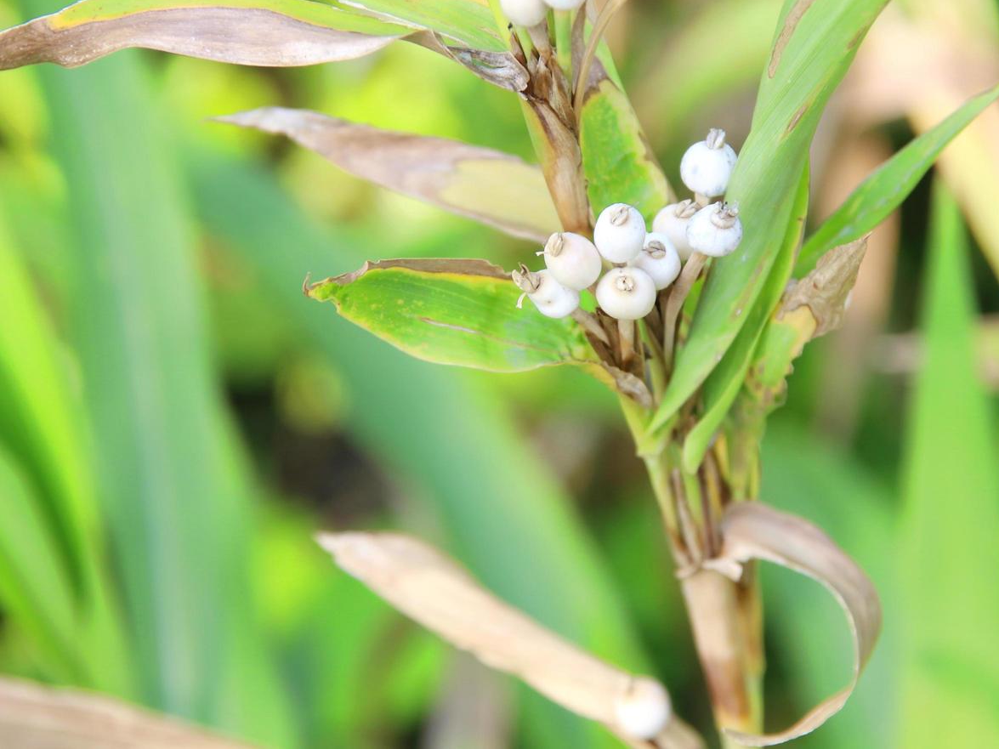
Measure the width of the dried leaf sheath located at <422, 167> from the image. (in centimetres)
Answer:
1.0cm
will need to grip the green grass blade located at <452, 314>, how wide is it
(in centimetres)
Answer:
1.5cm
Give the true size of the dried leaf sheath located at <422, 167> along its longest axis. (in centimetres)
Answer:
5.8cm
